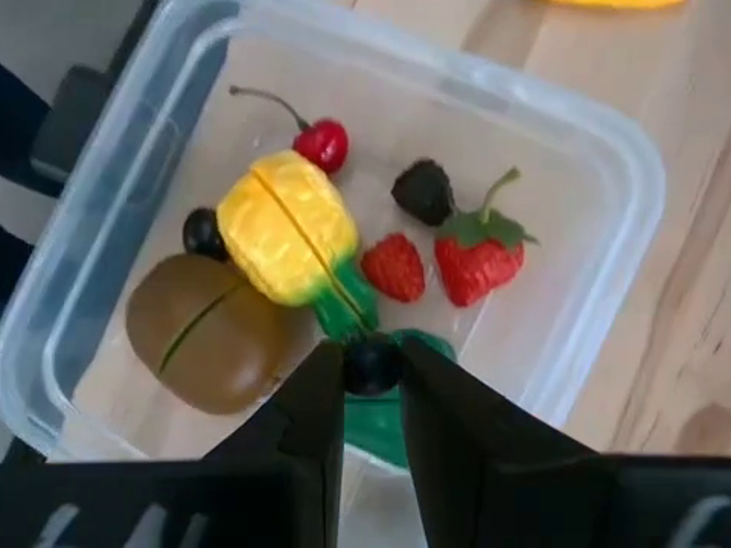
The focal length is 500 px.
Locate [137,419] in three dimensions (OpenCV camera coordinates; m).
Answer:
(-0.104, 0.066, 0.218)

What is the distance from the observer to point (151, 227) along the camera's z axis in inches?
8.87

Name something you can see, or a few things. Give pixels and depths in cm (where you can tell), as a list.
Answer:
- dark berry (369, 366): 10.1 cm
- clear tupperware (625, 181)

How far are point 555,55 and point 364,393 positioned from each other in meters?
0.182

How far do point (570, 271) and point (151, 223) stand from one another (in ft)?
0.603

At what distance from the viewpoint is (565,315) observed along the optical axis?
20.5 centimetres

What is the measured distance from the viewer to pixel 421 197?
0.629 ft

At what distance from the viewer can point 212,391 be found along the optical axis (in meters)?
0.173

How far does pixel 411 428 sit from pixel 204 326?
10.5 cm

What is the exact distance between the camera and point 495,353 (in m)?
0.206

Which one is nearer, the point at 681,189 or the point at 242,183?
the point at 242,183

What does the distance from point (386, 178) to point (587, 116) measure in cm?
9.3

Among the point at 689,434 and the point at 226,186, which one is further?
the point at 226,186

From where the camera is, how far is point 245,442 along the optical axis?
0.063 m

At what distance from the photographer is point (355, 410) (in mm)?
169

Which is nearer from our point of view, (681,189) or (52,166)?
(52,166)

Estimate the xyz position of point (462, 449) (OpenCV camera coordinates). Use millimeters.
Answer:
(13, 23, 67)

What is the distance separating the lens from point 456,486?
0.230 feet
